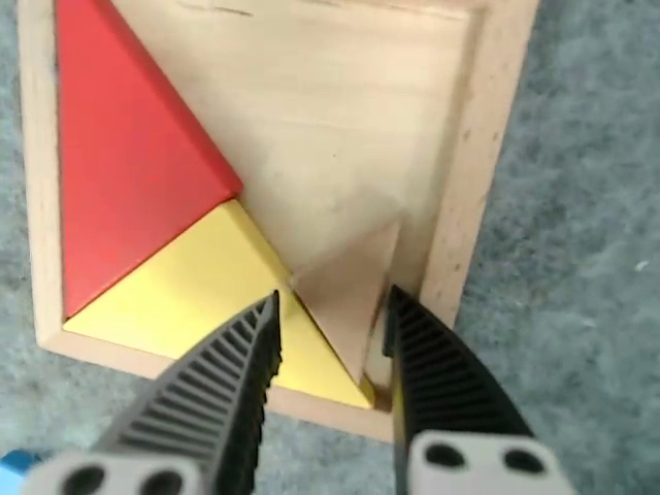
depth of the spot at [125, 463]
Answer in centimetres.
7.1 cm
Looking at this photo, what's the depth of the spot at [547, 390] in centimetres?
13.9 cm
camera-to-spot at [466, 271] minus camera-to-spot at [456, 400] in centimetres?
4.4 cm
